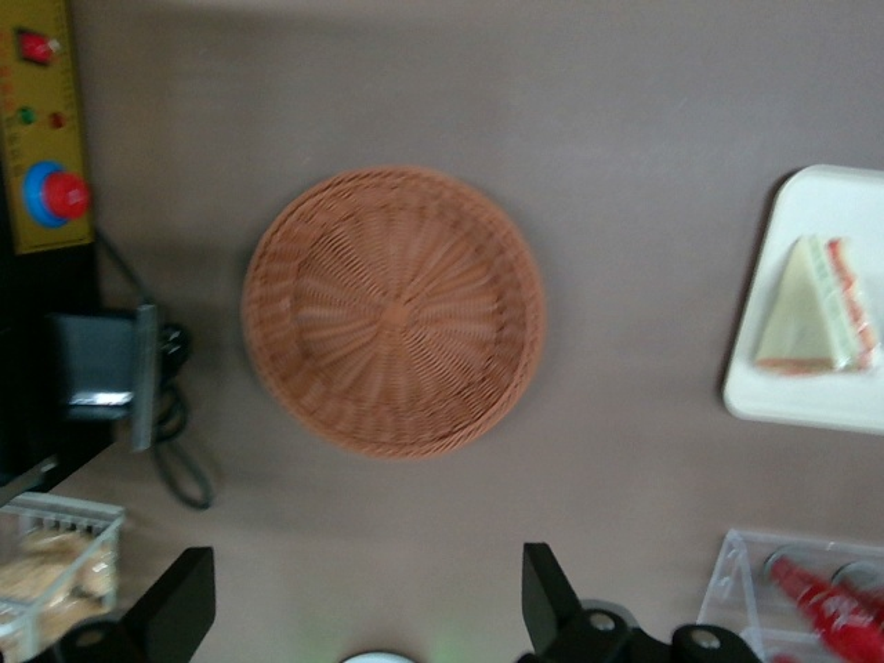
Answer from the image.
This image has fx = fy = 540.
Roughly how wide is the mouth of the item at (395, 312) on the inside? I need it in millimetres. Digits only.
275
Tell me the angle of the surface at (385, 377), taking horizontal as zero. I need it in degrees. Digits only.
2
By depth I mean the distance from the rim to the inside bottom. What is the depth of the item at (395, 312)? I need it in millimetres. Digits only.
45
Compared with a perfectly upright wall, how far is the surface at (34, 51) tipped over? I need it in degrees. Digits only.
2
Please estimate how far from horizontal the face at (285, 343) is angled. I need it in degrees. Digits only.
52
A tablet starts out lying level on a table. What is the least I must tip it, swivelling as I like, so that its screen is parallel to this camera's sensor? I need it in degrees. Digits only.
16
